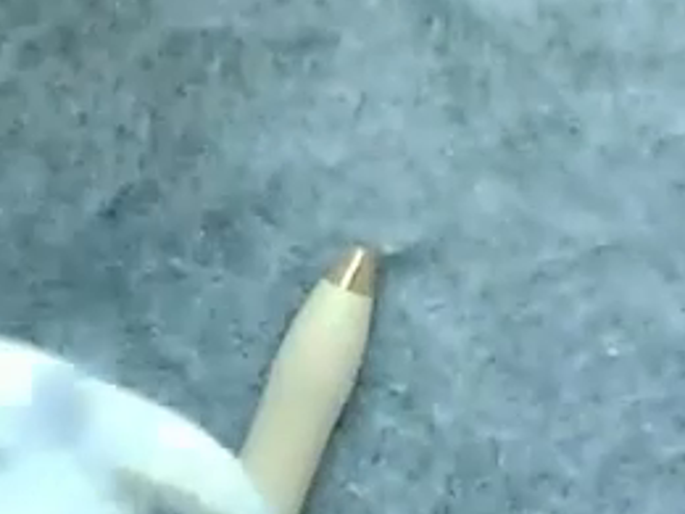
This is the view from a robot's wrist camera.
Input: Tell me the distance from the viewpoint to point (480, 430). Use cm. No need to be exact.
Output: 16 cm
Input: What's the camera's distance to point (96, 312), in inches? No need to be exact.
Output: 7 in
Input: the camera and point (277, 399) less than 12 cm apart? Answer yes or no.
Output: no
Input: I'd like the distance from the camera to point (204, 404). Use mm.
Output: 168 mm
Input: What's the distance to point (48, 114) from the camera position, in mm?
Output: 169 mm
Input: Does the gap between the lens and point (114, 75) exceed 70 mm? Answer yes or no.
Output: yes
